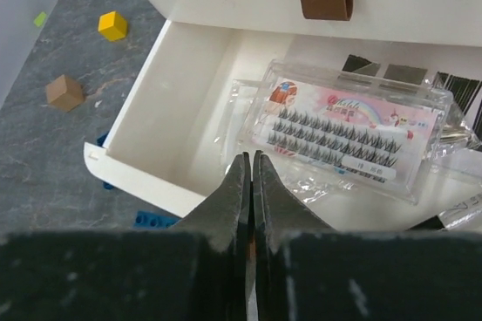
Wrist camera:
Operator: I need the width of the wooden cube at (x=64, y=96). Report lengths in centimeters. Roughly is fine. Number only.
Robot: 4
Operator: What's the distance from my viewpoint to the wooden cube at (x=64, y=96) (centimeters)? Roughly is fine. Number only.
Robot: 46
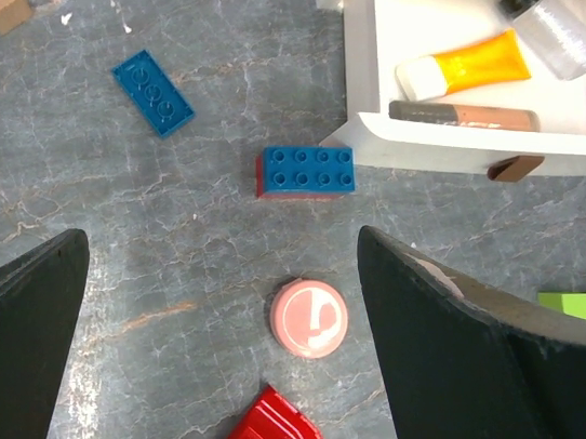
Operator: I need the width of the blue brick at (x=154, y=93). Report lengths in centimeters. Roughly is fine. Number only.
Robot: 3
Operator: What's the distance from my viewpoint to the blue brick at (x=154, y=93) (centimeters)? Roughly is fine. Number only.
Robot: 36
